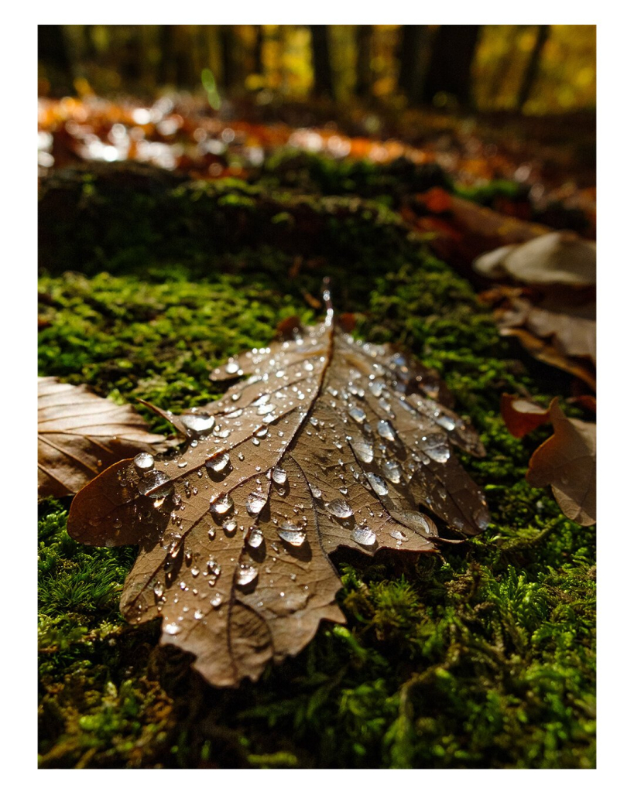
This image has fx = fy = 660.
| the brown oak leaf @ [280, 496] aperture needed | 8.5 cm |
| farther item, the pale tan leaf @ [81, 435] vs the brown oak leaf @ [280, 496] | the pale tan leaf |
